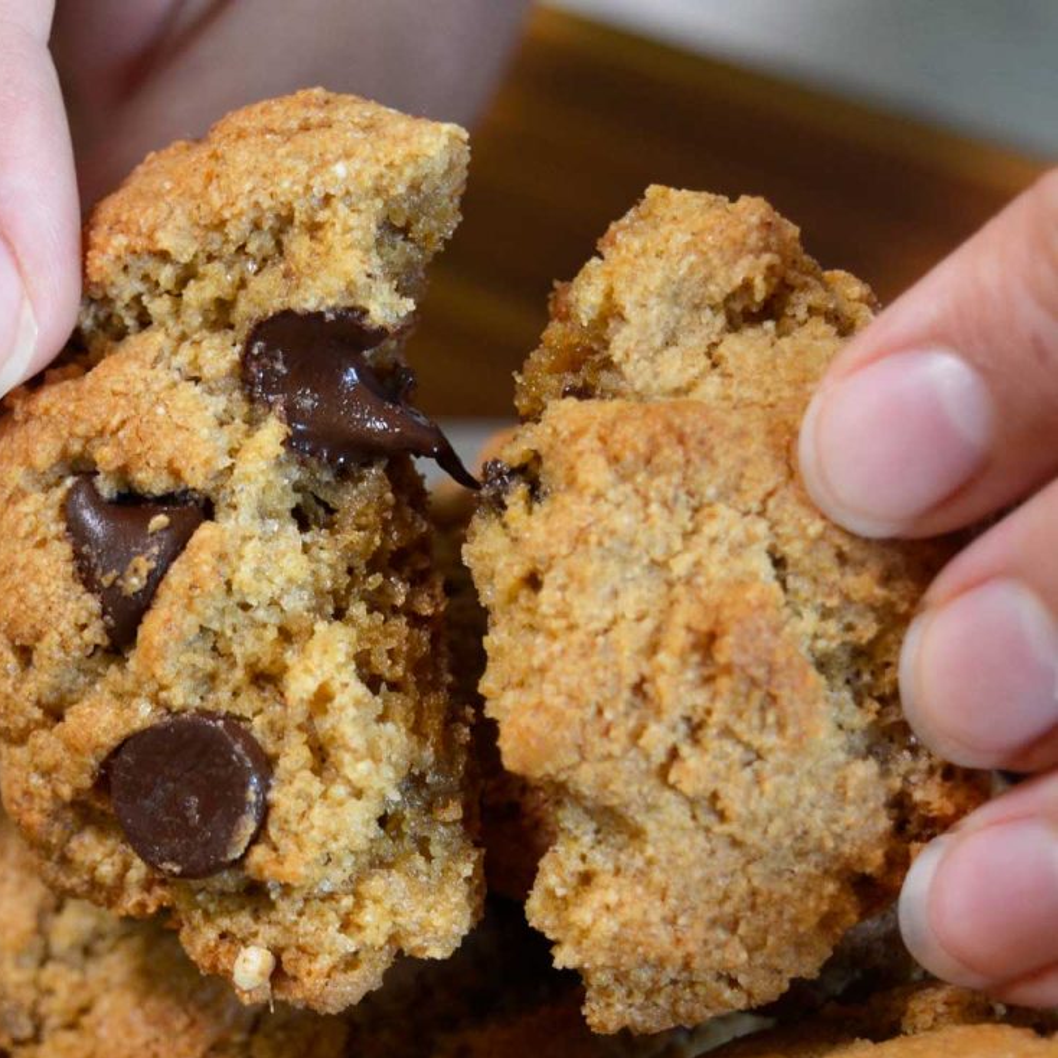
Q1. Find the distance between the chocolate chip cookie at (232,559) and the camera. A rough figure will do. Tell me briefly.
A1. Depth: 5 inches.

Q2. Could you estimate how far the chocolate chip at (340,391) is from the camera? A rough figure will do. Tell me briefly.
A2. Close to 5 inches.

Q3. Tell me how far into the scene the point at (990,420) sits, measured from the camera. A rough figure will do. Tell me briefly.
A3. I'd estimate 5 inches.

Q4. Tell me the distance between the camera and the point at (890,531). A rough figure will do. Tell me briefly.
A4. 5 inches, roughly.

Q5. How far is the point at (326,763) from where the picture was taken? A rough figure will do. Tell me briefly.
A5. It's 5 inches away.

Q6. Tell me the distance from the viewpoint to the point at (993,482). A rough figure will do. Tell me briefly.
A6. The point at (993,482) sits about 5 inches away.

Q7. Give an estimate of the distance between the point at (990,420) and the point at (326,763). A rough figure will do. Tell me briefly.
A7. ~2 inches

